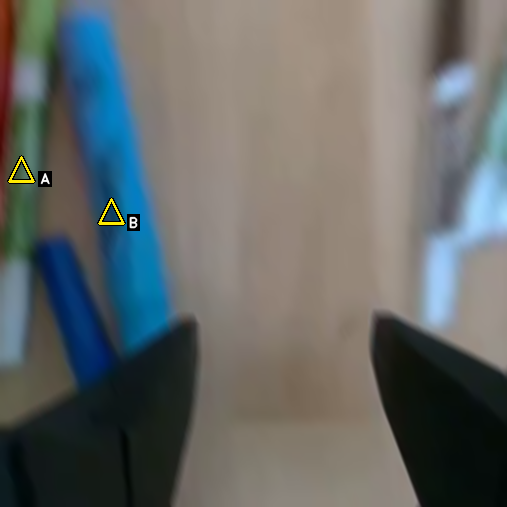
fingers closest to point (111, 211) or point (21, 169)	point (111, 211)
